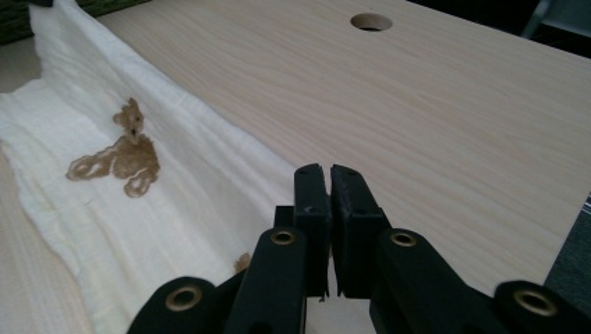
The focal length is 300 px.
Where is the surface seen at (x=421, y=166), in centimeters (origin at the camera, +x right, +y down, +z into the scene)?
(8.9, 0.0, 21.2)

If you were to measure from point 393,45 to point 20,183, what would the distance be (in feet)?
1.129

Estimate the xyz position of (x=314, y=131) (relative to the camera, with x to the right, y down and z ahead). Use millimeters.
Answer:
(15, -27, 236)

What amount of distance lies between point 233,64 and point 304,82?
0.250ft

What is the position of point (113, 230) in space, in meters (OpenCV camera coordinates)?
(-0.109, 0.038, 0.181)

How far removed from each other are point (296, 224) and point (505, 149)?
215 mm

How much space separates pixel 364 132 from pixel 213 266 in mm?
144

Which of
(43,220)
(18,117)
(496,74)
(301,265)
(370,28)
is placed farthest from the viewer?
(370,28)

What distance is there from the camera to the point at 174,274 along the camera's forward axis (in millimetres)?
164

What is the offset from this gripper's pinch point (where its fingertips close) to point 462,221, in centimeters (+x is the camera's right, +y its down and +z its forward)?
(9.2, 2.7, 7.0)

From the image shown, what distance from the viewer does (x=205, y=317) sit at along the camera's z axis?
51 mm

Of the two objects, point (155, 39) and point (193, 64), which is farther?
point (155, 39)

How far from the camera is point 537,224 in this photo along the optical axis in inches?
7.14

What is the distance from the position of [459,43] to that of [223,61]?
0.249 m

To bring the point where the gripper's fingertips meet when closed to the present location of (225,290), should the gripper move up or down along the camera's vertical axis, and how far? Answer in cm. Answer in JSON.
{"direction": "down", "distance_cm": 1.9}

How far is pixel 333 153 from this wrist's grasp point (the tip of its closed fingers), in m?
0.111

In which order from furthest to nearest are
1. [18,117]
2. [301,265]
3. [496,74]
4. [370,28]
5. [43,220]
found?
1. [370,28]
2. [496,74]
3. [18,117]
4. [43,220]
5. [301,265]

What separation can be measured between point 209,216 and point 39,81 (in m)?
0.242

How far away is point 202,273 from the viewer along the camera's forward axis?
164mm

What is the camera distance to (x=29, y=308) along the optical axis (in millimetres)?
153

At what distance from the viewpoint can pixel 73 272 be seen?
0.541 feet

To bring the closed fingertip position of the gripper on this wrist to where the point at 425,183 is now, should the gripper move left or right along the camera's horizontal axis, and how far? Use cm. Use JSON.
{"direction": "right", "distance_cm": 7.9}

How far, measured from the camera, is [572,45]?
1.345m

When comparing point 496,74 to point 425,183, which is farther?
point 496,74

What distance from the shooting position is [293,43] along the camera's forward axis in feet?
1.060

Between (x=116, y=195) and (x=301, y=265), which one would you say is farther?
(x=116, y=195)

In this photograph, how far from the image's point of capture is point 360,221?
0.073m
